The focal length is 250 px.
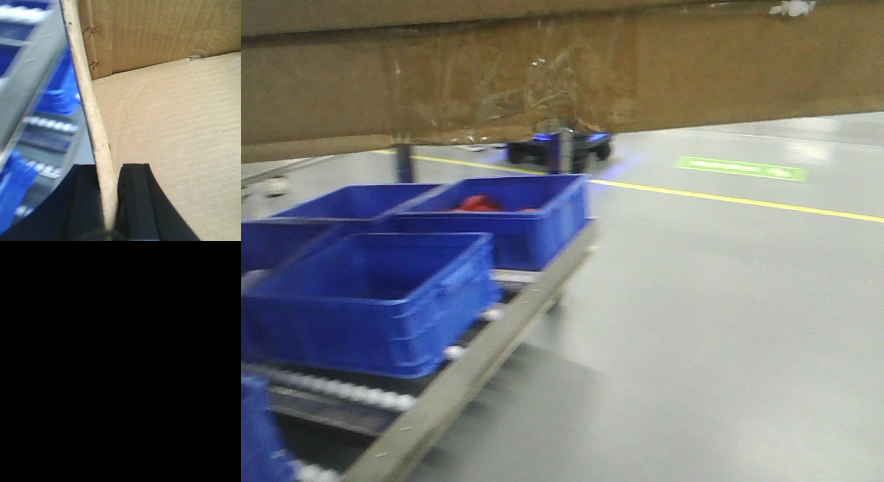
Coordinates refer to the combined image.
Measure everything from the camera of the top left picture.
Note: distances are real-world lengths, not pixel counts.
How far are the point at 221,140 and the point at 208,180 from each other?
52mm

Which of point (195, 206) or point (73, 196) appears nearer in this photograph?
point (73, 196)

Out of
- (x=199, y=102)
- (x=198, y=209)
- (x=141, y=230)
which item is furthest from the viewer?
(x=199, y=102)

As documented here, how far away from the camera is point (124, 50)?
0.291 metres

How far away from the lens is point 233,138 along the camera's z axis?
0.299 meters

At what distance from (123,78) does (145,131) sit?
7.9 centimetres

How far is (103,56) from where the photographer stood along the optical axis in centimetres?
28.9

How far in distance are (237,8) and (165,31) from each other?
79mm

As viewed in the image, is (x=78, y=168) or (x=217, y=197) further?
(x=217, y=197)

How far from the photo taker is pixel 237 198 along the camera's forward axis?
0.274 metres

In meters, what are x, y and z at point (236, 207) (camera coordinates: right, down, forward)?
(0.120, 0.090, 0.270)

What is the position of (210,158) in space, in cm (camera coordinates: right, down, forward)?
(10.1, 4.2, 28.8)

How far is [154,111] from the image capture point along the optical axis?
1.015 feet

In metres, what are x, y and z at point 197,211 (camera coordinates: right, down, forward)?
(0.079, 0.093, 0.266)

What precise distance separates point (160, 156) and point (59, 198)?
211 mm

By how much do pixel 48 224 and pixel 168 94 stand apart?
0.884 feet

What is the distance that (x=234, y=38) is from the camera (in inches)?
12.85

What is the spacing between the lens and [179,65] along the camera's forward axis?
340mm

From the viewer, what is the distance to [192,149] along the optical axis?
29.2 cm

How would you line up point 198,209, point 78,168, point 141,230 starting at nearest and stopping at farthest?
point 141,230
point 78,168
point 198,209

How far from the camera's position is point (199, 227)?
0.260m

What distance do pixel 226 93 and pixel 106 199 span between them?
282 millimetres

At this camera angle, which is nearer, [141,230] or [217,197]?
[141,230]
